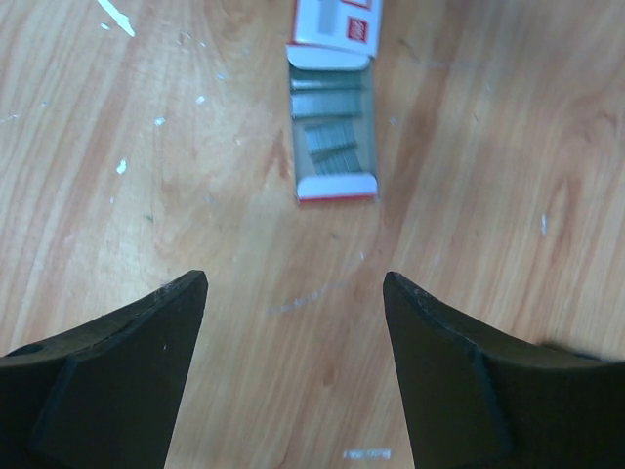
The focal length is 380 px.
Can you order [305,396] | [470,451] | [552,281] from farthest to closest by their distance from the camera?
[552,281] → [305,396] → [470,451]

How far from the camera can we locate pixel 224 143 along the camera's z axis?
177 mm

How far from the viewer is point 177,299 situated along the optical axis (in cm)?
12.0

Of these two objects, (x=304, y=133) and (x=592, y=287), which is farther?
(x=592, y=287)

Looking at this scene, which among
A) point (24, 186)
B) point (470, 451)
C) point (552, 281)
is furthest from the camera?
point (552, 281)

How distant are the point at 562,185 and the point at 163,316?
214 mm

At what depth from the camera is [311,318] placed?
0.188m

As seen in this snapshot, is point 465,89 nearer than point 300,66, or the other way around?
point 300,66

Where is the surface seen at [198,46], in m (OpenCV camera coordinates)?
(-0.051, -0.085, 0.173)

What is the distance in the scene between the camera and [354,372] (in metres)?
0.194

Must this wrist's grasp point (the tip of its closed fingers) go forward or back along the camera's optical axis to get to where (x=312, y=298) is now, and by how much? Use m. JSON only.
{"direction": "forward", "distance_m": 0.039}

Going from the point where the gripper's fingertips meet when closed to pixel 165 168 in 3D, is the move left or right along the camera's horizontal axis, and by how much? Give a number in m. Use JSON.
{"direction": "left", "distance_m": 0.059}

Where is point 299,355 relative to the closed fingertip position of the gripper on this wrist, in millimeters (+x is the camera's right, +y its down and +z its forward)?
(1, 41, 39)

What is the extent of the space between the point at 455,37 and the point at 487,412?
189mm

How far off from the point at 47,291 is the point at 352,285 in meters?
0.140

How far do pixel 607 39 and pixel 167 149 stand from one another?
0.244 metres

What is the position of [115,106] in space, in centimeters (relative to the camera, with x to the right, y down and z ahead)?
(-8.6, -5.6, 16.8)

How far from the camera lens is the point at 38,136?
0.163 m

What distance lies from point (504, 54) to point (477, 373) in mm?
191

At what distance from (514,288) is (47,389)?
0.213m

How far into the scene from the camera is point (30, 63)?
0.161 meters

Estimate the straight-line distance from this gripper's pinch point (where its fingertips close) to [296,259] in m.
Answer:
0.037

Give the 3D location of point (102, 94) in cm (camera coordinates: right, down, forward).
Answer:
(-9.2, -6.1, 16.6)

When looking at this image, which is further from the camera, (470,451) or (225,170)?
(225,170)

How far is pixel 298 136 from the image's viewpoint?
0.582 feet

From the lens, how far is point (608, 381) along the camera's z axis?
0.043 m

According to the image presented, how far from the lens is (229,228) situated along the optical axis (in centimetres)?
17.9
